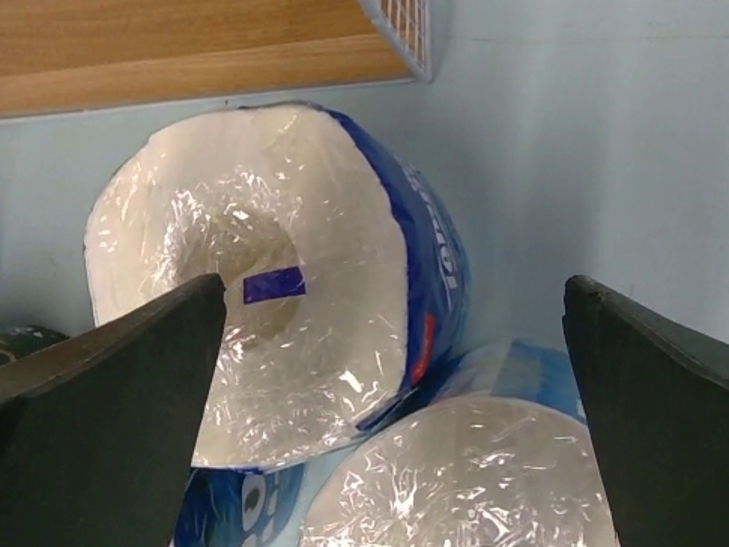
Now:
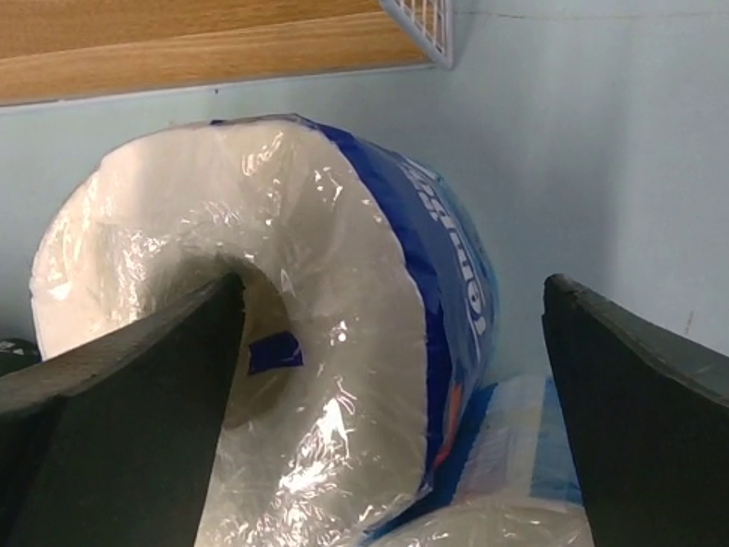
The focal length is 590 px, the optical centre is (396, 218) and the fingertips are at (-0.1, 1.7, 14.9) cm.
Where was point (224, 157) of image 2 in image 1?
[250, 133]
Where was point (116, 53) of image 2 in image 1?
[139, 68]
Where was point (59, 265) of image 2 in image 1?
[109, 222]
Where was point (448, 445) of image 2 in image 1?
[424, 361]
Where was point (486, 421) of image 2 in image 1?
[459, 367]
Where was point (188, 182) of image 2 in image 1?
[220, 152]
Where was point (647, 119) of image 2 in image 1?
[596, 124]
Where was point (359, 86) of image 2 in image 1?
[351, 97]
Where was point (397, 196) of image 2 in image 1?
[386, 165]
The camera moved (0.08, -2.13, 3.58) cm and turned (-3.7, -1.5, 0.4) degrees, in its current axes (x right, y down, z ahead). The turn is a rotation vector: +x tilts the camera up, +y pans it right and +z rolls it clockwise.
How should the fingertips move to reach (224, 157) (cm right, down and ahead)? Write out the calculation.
Match in image 1: (250, 133)
Lens distortion: small
With the camera's turn undone = (250, 133) rotated by (3.7, 1.5, -0.4) degrees = (264, 95)
Shift in y = 95 - 157 = -62 px
Pixels from centre = 95 - 218 = -123 px
Depth = (focal length · move down - pixels from centre · move ahead) / shift = (590 · (-2.13) - (-123) · 3.58) / (-62) = (-1256.7 - (-440.34)) / (-62) = -816.36 / (-62) = 13.2 cm
Right of the camera = (x - centre x) · depth / focal length = (224 - 396) · 13.2 / 590 = -3.8 cm
Down from the camera = (y - centre y) · depth / focal length = (157 - 218) · 13.2 / 590 = -1.4 cm
Offset = (right, down, depth) - fingertips = (-3.8, -1.4, 13.2) - (-0.1, 1.7, 14.9) = (-3.7, -3.1, -1.7) cm
Between the fingers? no
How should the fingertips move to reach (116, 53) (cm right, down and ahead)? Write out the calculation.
Match in image 1: (139, 68)
Lens distortion: small
With the camera's turn undone = (139, 68) rotated by (3.7, 1.5, -0.4) degrees = (151, 30)
Shift in x = 151 - 116 = 35 px
Pixels from centre = 151 - 396 = -245 px
Depth = (focal length · move right - pixels from centre · move ahead) / shift = (590 · 0.08 - (-245) · 3.58) / 35 = (47.2 - (-877.1)) / 35 = 924.3 / 35 = 26.4 cm
Right of the camera ≈ -12.7 cm
Down from the camera ≈ -7.5 cm
Offset = (right, down, depth) - fingertips = (-12.7, -7.5, 26.4) - (-0.1, 1.7, 14.9) = (-12.6, -9.2, 11.5) cm
Between the fingers? no
